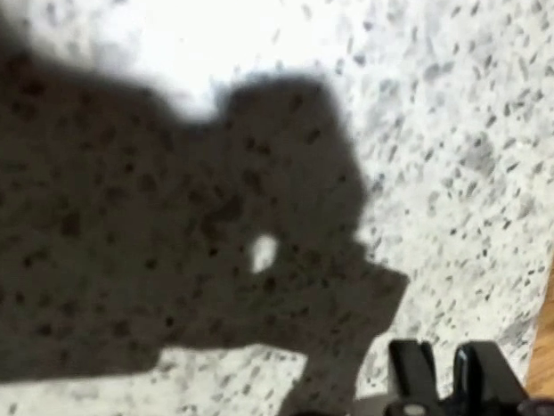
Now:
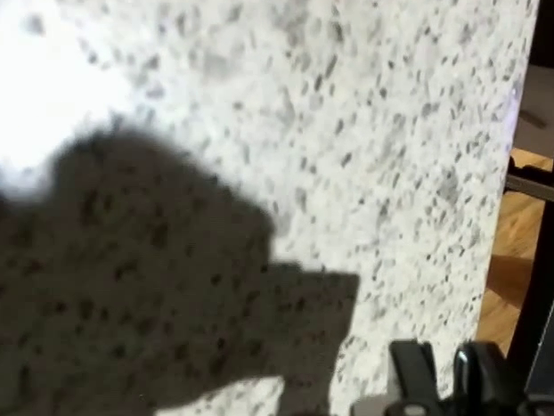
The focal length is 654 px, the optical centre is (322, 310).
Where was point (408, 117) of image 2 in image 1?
[403, 82]
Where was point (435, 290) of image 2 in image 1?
[467, 266]
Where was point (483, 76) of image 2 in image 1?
[525, 23]
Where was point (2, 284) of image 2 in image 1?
out of view
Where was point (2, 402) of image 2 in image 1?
out of view
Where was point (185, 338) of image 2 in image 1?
[123, 318]
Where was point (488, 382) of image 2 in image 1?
on the gripper
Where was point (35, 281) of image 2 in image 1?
out of view
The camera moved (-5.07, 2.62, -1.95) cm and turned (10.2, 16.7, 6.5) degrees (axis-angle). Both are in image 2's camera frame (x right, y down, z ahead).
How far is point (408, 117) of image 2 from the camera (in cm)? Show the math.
In image 1: (403, 82)
Lens distortion: small
Corrected for the turn = (403, 82) rotated by (-10.2, -16.7, -6.5) degrees = (192, 208)
Shift in x = 192 - 408 = -216 px
Pixels from centre = 192 - 322 = -130 px
Depth = (focal length * move right - pixels from centre * move ahead) / shift = (654 * (-5.07) - (-130) * (-1.95)) / (-216) = (-3315.78 - 253.5) / (-216) = -3569.28 / (-216) = 16.5 cm
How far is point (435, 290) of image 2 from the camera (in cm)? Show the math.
In image 1: (467, 266)
Lens distortion: small
Corrected for the turn = (467, 266) rotated by (-10.2, -16.7, -6.5) degrees = (275, 378)
Shift in x = 275 - 435 = -160 px
Pixels from centre = 275 - 322 = -47 px
Depth = (focal length * move right - pixels from centre * move ahead) / shift = (654 * (-5.07) - (-47) * (-1.95)) / (-160) = (-3315.78 - 91.65) / (-160) = -3407.43 / (-160) = 21.3 cm
